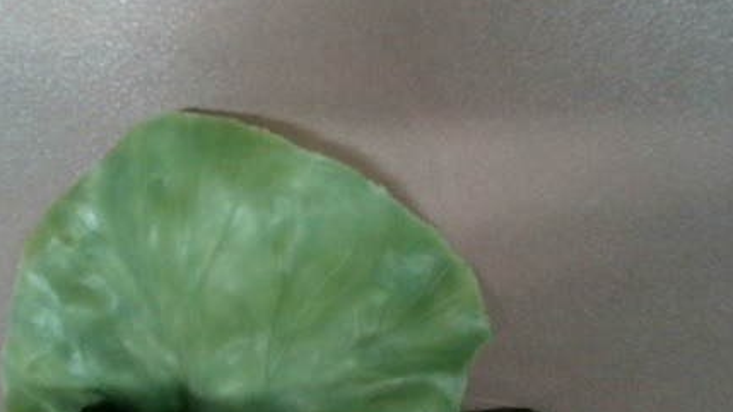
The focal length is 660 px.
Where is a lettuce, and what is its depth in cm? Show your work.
Pixel: (224, 279)
Edge pixels: (2, 354), (474, 354)
Size in pixels = 474 − 2 = 472 px
Real size ≈ 9.9 cm
Distance = focal length × real size / size in pixels = 660 × 9.9 / 472 = 13.8 cm
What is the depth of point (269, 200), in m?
0.125
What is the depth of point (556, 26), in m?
0.127
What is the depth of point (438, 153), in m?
0.133
